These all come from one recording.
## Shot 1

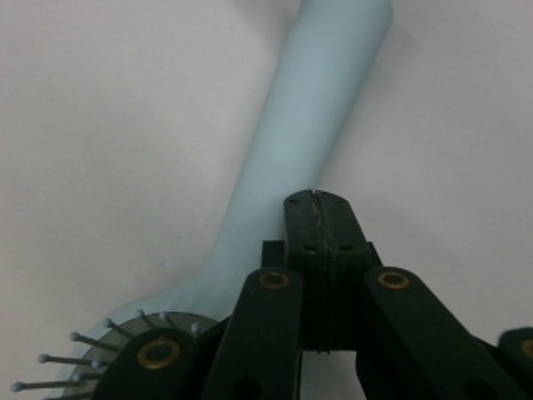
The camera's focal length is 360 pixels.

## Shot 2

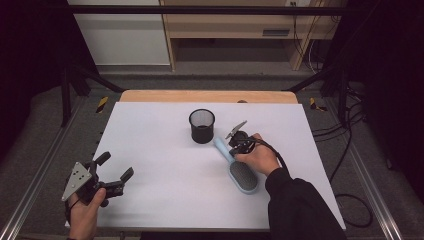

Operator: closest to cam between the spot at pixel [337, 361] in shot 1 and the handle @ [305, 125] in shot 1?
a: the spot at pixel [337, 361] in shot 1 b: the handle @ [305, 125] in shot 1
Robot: a: the spot at pixel [337, 361] in shot 1
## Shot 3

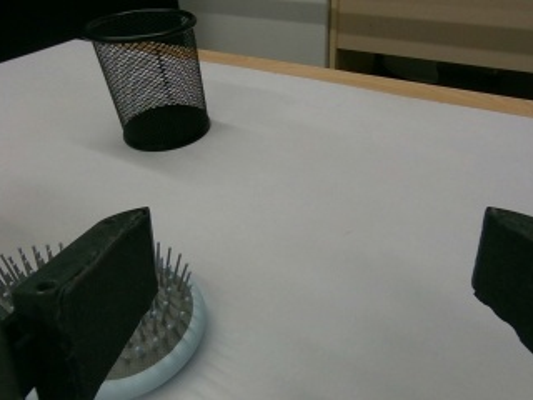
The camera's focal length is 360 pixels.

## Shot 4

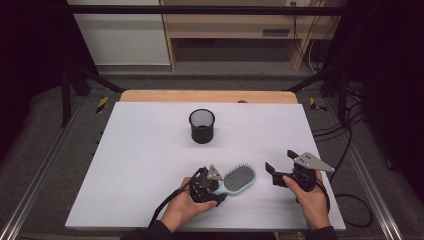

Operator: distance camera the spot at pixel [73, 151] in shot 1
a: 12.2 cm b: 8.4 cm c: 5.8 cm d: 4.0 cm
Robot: a: 12.2 cm
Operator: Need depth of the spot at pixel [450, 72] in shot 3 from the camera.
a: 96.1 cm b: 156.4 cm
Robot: b: 156.4 cm
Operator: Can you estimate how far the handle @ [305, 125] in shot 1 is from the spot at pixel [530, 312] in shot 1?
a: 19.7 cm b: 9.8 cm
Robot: b: 9.8 cm
